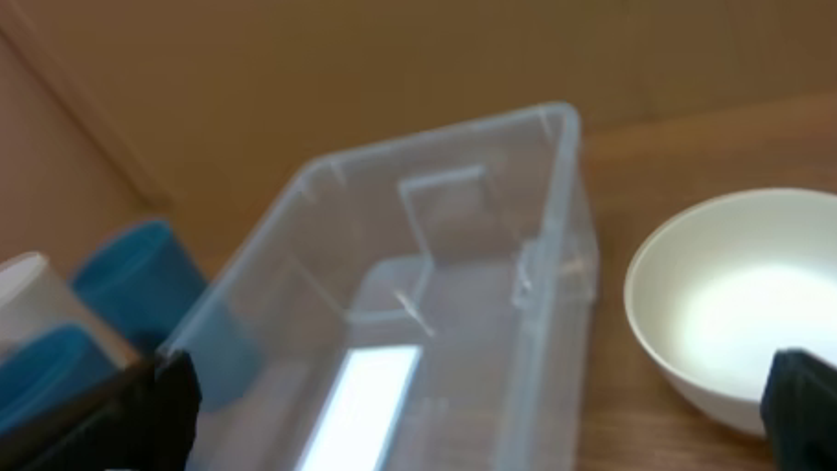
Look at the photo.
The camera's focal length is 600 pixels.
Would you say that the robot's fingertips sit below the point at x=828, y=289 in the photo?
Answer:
Yes.
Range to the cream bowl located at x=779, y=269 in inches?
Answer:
16.3 inches.
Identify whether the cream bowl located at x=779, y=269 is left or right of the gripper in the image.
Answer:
Right.
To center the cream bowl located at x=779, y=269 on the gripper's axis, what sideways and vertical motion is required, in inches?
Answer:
Right 8.3 inches; down 6.5 inches.
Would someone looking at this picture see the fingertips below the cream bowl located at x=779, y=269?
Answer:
Yes.
